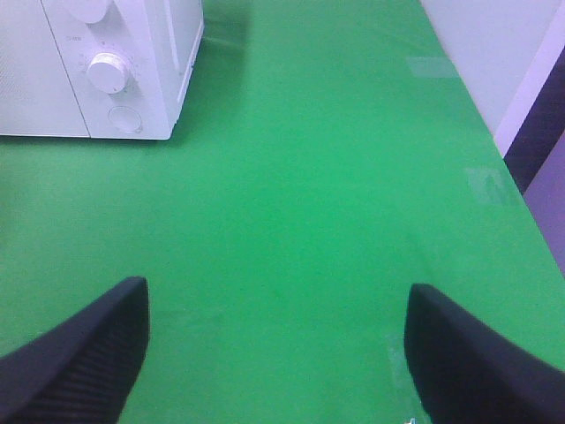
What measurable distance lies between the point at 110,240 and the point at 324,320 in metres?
0.22

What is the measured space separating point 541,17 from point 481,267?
28.1 cm

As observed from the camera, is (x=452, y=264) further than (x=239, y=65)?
No

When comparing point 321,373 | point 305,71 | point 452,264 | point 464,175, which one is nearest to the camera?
point 321,373

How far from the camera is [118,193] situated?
47.8 centimetres

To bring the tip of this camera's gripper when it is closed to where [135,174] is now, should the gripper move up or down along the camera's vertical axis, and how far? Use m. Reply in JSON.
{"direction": "up", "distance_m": 0.055}

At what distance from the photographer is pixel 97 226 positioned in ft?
1.47

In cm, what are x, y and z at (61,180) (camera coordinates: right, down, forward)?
(-24.2, -1.6, 48.7)

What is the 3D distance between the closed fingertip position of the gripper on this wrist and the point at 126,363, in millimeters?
41

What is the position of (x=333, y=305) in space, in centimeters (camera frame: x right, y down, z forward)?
(4.5, 9.9, 39.8)

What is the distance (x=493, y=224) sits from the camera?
468mm

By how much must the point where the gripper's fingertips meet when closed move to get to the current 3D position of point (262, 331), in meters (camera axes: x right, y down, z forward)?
(-0.017, 0.085, 0.258)

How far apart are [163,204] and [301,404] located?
243mm

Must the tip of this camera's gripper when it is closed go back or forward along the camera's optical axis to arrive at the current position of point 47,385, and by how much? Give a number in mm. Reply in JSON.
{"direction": "back", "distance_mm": 53}

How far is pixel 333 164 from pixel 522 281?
0.745ft

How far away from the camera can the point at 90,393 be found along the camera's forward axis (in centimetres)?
8.4

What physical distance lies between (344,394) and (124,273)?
0.729 ft

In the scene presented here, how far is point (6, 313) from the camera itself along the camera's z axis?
0.38m

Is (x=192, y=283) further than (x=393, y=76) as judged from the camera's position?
No

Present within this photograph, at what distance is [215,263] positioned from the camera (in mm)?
422

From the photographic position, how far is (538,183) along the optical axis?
4.147 ft

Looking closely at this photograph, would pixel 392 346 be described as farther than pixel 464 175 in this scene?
No

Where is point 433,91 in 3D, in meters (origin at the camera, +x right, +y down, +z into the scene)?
(0.212, -0.147, 0.628)

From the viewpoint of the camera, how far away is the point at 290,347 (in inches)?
14.59

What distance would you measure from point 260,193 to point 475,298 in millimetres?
235

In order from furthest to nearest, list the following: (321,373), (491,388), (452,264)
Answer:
1. (452,264)
2. (321,373)
3. (491,388)

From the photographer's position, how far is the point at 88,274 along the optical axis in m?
0.41
